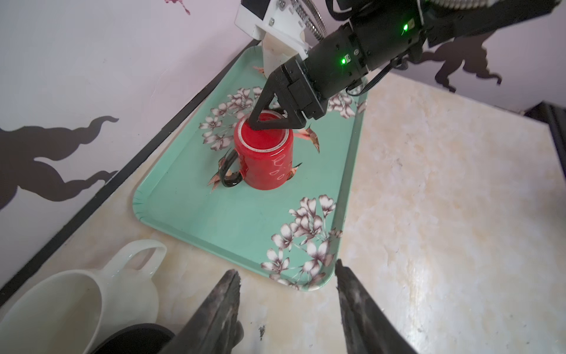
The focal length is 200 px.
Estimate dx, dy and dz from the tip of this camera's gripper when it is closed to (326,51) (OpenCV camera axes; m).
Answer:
(0.043, -0.167, 0.114)

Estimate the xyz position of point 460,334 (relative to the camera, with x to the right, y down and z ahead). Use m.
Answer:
(0.216, 0.193, 0.245)

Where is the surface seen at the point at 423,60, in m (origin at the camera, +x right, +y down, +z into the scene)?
(0.359, -0.266, 0.518)

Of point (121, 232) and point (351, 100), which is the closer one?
point (121, 232)

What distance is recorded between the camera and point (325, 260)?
0.28 m

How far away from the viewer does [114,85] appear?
1.017 feet

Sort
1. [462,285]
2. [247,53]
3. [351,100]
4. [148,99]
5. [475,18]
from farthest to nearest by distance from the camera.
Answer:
[247,53] > [351,100] > [148,99] > [462,285] > [475,18]

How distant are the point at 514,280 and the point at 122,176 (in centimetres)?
62.7

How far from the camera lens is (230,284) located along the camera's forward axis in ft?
0.27

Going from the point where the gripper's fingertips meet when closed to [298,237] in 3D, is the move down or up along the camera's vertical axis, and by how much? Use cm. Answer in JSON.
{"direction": "down", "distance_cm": 4.4}

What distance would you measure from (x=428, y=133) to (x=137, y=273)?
532mm

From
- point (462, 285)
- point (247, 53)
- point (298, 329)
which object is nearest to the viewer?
point (298, 329)

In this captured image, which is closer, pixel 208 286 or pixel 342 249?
pixel 208 286

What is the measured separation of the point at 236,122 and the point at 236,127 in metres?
0.13

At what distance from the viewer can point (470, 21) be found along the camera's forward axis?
148mm

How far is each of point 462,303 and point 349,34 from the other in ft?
1.13

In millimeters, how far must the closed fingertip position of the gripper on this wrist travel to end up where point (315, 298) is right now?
198

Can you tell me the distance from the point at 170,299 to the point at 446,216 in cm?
41.9

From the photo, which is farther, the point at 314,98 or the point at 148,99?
the point at 148,99

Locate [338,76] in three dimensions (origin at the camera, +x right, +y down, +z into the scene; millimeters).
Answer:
(56, -93, 213)

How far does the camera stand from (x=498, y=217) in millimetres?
324

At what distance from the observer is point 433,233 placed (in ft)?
1.00

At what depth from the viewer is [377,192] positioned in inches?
13.22

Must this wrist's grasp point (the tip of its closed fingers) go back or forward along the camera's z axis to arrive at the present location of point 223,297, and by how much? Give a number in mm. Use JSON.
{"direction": "back", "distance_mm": 19}

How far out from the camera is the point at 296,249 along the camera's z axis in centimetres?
28.1

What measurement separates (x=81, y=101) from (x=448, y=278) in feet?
1.87

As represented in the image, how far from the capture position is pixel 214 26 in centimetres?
44.9
